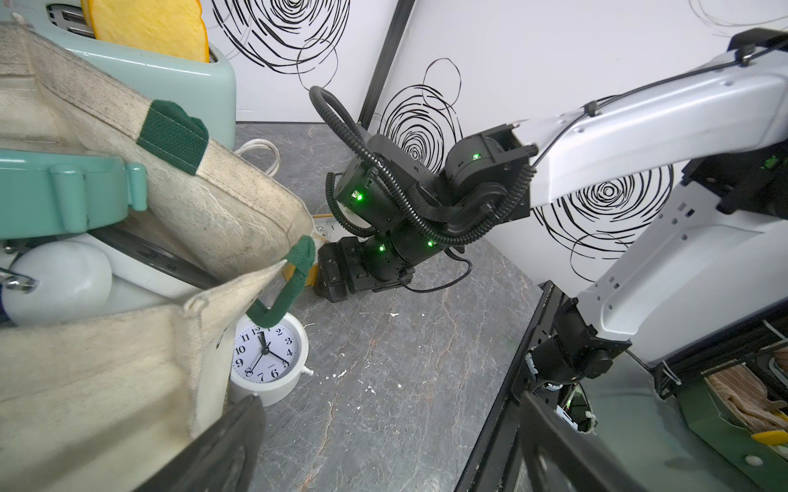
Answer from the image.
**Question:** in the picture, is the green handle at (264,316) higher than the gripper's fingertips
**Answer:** Yes

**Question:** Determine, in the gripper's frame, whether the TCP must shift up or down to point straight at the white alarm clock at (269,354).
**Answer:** Down

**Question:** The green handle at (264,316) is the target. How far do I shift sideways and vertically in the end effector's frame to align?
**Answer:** 10.6 cm to the left; 6.3 cm down

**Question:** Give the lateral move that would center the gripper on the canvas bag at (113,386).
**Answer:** 10.2 cm to the left

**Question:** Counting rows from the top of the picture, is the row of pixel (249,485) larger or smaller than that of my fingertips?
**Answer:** Larger

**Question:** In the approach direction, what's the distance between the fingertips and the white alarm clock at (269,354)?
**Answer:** Roughly 15.0 cm

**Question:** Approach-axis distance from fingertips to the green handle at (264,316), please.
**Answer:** Roughly 11.9 cm

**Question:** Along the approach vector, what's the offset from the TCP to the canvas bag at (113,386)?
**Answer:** Roughly 0.6 cm

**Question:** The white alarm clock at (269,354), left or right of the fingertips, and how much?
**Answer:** 12.9 cm to the left

